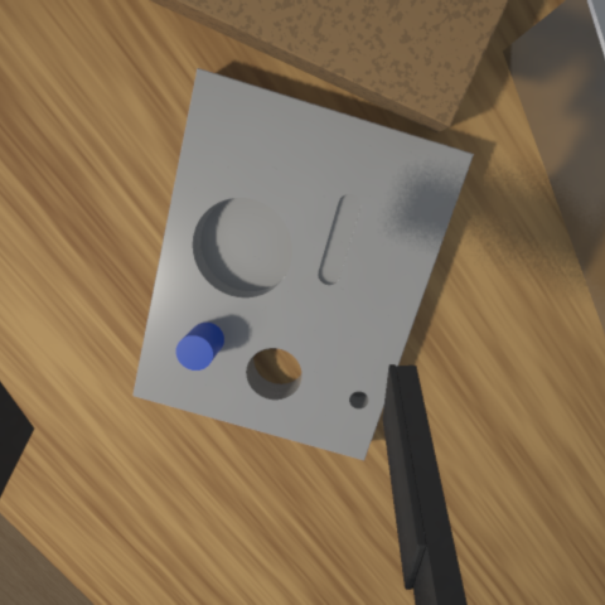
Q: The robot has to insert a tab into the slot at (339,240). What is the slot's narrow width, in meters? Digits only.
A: 0.012
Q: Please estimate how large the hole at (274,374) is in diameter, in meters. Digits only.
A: 0.032
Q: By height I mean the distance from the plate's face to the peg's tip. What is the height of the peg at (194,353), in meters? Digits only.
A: 0.023
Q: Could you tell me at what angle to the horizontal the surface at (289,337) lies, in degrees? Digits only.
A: 0
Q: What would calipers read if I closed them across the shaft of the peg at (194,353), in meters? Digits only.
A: 0.019
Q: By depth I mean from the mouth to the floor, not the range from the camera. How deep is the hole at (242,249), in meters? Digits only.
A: 0.015
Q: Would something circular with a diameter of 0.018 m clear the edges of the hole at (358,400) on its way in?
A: no
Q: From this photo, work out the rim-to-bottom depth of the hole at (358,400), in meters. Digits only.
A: 0.015
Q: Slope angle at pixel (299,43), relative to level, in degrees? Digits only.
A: 0
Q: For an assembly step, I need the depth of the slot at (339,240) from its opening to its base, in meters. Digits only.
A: 0.003
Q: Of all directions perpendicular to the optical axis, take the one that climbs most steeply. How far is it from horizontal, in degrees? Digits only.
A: 16
